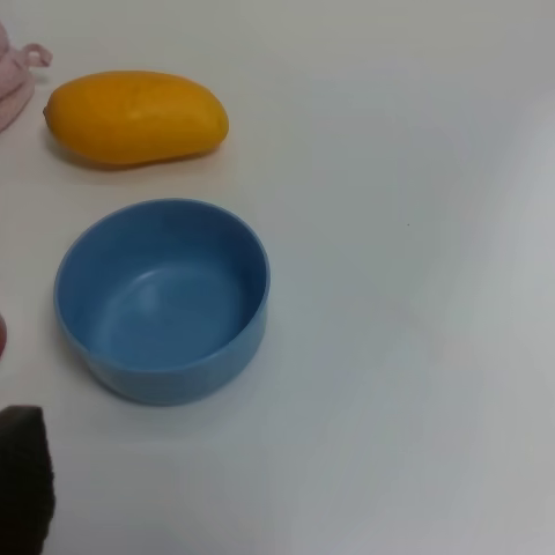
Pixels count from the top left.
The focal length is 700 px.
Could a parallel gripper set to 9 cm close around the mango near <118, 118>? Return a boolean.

true

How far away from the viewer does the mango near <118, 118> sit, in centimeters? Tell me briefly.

The mango near <118, 118> sits 46.3 cm from the camera.

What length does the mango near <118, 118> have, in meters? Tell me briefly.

The estimated length of the mango near <118, 118> is 0.120 m.

